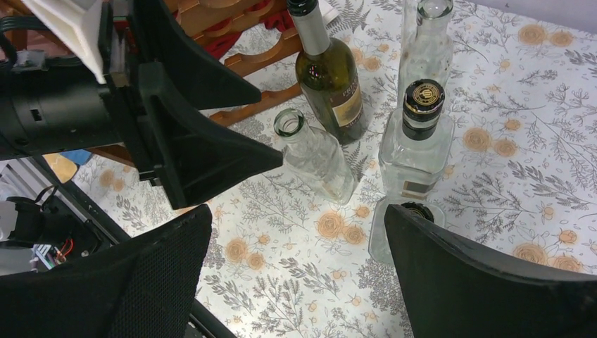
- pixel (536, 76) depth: 473 mm
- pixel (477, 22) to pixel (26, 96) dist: 621 mm
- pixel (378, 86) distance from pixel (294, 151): 311 mm
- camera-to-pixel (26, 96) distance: 164 mm
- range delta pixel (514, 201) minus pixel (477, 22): -89 mm
